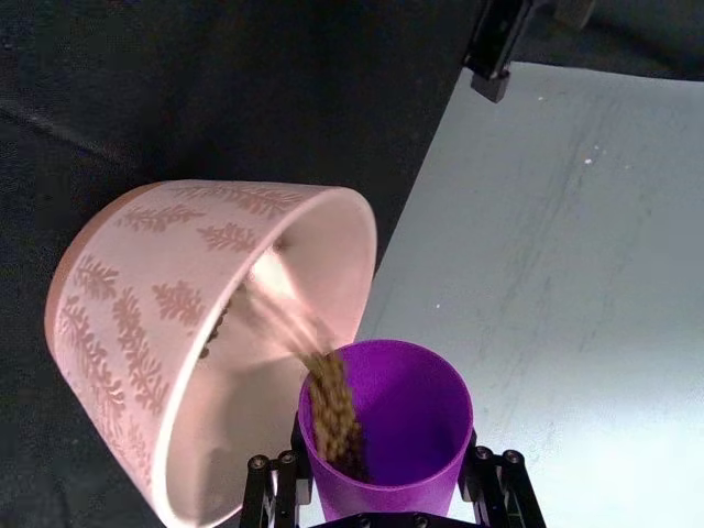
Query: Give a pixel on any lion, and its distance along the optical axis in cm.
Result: not in frame
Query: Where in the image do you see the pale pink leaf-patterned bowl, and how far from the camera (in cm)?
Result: (116, 290), 13.0 cm
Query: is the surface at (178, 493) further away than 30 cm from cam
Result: no
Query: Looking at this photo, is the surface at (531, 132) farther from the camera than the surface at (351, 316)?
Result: yes
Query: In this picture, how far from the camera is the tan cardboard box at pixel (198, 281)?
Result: not in view
